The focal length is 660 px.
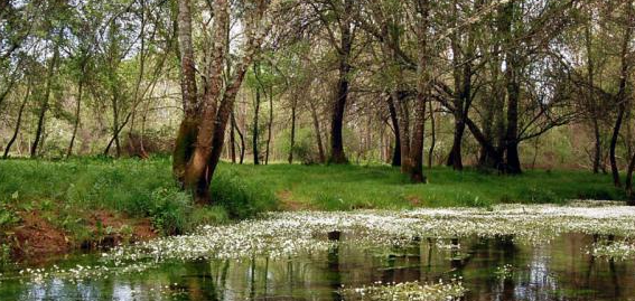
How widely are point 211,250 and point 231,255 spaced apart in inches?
32.7

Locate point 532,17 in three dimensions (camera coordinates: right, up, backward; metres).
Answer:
(9.36, 5.79, -28.60)

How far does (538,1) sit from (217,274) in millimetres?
24522

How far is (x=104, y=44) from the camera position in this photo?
2028cm

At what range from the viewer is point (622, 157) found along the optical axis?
2131 inches

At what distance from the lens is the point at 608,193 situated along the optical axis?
112ft

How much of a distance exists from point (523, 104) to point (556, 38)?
686 centimetres

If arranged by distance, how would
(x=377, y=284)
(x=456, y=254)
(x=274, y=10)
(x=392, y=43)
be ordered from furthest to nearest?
1. (x=392, y=43)
2. (x=274, y=10)
3. (x=456, y=254)
4. (x=377, y=284)

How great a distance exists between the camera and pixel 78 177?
53.5 ft

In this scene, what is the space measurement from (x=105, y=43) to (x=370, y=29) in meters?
14.3

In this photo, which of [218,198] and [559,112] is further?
[559,112]

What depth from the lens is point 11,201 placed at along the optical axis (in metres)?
13.4

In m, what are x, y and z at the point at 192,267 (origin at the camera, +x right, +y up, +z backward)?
(-2.06, -1.93, -10.81)

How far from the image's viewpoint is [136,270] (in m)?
10.6

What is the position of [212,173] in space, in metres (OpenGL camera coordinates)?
(-2.82, -0.63, -17.66)

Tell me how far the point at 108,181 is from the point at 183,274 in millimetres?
6921

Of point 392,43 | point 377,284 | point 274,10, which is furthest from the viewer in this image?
point 392,43

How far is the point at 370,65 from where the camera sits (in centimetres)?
3214

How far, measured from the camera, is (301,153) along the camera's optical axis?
52437mm

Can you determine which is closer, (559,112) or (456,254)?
(456,254)

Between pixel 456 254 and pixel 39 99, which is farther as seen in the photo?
pixel 39 99

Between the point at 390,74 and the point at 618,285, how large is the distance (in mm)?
19355

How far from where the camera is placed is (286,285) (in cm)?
926
